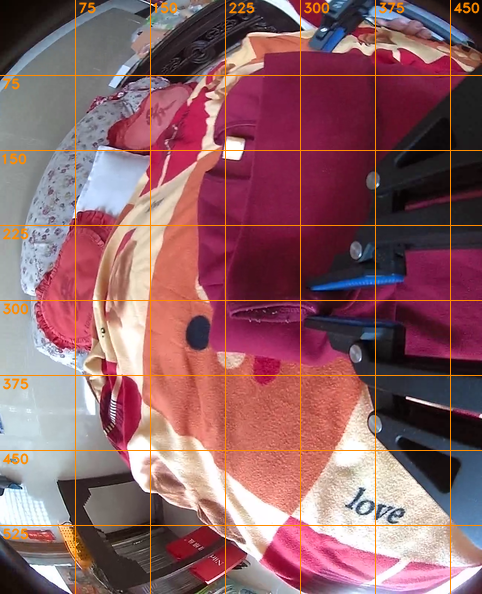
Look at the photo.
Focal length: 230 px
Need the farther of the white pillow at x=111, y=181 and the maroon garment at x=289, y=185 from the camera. the white pillow
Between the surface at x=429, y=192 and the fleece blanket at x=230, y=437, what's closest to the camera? the surface at x=429, y=192
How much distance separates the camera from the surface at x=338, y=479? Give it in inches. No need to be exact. 5 in
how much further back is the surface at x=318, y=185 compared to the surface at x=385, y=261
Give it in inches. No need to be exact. 3 in
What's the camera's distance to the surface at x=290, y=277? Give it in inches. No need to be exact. 5 in
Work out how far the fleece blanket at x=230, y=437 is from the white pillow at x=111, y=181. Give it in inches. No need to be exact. 29 in
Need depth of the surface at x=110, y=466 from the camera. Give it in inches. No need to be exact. 39 in
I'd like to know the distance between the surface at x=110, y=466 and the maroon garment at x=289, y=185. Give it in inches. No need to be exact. 68 in
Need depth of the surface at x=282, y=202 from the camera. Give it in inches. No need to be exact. 6 in
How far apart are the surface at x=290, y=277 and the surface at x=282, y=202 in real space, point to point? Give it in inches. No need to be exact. 3 in
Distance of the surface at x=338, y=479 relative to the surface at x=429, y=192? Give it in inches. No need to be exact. 8 in
